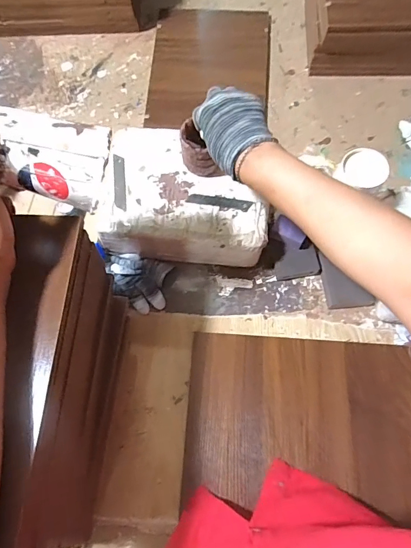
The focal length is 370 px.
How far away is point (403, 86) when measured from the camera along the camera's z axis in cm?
79.1

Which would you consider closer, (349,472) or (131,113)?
(349,472)

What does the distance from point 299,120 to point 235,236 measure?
353mm

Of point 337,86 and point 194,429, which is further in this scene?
point 337,86

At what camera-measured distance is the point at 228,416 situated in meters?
0.531

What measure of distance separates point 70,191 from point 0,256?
0.088 m

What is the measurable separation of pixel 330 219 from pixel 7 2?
0.817 metres

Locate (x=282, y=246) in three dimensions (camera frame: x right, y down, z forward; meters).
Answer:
(0.129, -0.045, 0.634)

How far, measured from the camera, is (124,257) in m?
0.625

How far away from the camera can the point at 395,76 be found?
799 mm

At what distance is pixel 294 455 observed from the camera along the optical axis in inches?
19.97

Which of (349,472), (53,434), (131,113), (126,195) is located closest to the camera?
(53,434)

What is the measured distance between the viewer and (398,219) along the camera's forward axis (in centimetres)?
33.6

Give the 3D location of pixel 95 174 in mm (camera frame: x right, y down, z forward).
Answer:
(-104, -93, 357)

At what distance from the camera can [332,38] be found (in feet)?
2.349

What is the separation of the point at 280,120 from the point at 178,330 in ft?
1.543

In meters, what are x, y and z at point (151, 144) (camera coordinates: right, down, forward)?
(-0.089, -0.209, 0.621)

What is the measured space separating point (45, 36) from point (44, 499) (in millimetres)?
925

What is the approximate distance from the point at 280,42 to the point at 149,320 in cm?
65.3

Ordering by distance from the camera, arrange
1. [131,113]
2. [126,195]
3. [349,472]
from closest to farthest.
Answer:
[349,472] < [126,195] < [131,113]

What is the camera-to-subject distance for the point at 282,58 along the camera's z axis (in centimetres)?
81.2

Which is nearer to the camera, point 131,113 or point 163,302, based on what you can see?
point 163,302

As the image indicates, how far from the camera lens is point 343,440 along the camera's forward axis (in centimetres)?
51.8
